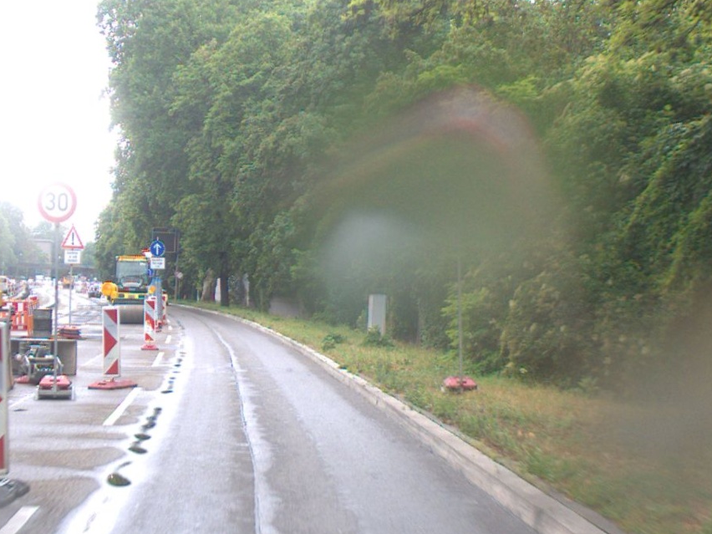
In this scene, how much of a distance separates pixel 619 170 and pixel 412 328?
21.2 metres

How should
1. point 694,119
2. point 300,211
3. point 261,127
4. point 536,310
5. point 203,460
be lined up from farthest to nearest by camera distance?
1. point 261,127
2. point 300,211
3. point 536,310
4. point 694,119
5. point 203,460

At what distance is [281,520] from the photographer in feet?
29.7

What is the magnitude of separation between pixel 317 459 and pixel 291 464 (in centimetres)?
48

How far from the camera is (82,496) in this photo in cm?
985

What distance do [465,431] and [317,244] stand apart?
45579 mm

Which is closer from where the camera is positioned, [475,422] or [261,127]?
[475,422]

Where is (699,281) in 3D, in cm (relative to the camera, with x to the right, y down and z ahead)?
(521, 21, 2076)

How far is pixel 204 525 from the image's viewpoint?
8.83m

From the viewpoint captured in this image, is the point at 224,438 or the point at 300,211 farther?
the point at 300,211

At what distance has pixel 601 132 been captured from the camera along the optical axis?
23.5m

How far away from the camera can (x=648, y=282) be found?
73.6 feet

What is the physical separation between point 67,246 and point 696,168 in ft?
83.6

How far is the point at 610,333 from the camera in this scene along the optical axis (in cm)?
2133

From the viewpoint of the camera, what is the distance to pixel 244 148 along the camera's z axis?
79042 millimetres

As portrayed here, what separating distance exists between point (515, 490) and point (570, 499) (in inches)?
28.5

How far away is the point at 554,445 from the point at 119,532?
4843mm

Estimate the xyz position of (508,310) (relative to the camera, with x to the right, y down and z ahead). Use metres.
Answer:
(2.70, 0.74, 24.03)

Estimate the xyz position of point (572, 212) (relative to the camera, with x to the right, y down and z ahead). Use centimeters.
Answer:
(369, -88, 2322)

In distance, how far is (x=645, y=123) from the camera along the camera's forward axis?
23876 mm

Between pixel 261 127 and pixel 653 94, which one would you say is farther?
pixel 261 127

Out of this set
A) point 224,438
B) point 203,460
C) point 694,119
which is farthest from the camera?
point 694,119

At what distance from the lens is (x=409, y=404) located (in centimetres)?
1703
